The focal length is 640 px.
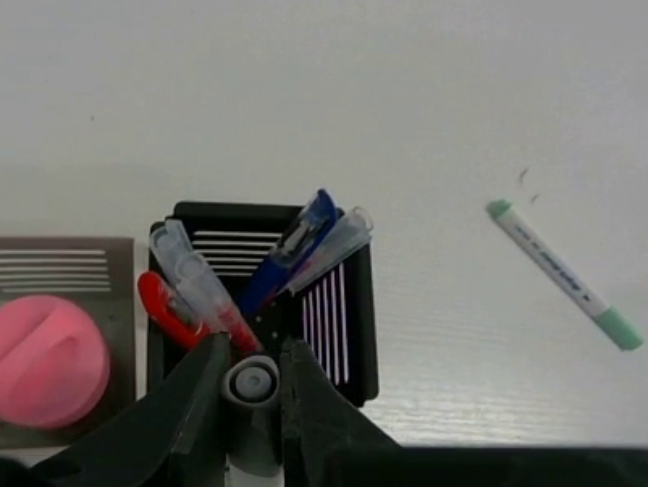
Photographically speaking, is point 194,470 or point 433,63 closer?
point 194,470

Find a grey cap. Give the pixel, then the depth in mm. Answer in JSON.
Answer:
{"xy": [251, 385], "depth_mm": 122}

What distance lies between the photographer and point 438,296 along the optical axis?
0.38m

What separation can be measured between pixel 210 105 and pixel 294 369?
0.924 feet

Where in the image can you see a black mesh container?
[348,309]

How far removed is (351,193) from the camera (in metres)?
0.38

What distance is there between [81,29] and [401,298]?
9.55 inches

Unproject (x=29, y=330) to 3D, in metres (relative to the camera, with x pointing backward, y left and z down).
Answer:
(-0.186, 0.090, 0.027)

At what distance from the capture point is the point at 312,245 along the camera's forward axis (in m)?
0.25

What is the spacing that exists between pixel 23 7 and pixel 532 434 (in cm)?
38.2

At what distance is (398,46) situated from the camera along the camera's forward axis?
1.387 ft

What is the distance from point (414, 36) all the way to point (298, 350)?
13.53 inches

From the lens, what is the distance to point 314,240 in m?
0.25

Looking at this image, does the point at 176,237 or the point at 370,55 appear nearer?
the point at 176,237

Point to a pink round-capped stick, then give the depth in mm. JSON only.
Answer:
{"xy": [41, 361], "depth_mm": 185}

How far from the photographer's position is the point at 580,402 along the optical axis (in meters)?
0.38

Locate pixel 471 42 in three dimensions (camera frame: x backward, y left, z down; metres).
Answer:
(-0.440, -0.099, -0.135)

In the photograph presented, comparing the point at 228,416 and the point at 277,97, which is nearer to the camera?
the point at 228,416

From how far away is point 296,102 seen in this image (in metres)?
0.39

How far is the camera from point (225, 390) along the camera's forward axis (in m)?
0.12
